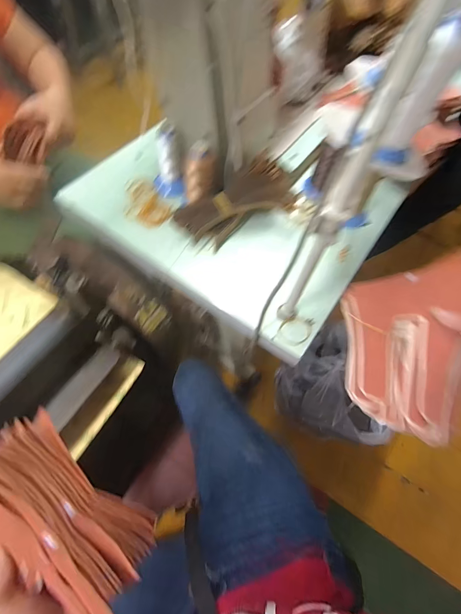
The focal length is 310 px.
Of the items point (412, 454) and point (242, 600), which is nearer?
point (242, 600)

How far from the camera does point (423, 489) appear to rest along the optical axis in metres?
1.039

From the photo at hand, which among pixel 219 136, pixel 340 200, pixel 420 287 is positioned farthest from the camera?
pixel 219 136

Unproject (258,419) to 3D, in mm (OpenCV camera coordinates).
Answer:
(105, 416, 1136)

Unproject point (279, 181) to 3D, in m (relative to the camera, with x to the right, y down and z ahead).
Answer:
(0.082, -0.213, 0.518)

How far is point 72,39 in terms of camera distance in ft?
5.409

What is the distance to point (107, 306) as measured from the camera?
1.841 ft

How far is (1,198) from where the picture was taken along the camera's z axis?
1.941 feet

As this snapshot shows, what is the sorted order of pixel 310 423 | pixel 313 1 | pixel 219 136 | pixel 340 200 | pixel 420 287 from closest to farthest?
pixel 340 200 → pixel 420 287 → pixel 219 136 → pixel 313 1 → pixel 310 423

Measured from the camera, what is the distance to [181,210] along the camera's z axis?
51.3cm

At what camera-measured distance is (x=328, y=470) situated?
3.421 ft

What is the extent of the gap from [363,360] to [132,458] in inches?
31.26

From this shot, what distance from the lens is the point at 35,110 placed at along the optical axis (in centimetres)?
57.9

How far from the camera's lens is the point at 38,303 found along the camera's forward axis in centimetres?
75.5

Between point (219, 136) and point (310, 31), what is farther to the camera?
point (310, 31)

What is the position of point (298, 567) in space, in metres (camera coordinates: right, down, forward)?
(0.089, 0.340, 0.400)

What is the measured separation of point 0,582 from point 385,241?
146.4 centimetres

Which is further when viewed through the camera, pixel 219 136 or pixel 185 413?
pixel 185 413

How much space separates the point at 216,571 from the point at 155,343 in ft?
1.248

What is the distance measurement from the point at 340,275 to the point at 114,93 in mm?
1779

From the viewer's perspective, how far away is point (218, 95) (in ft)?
1.447

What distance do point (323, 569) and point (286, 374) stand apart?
60.2 centimetres

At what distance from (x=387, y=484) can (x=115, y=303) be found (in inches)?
45.01
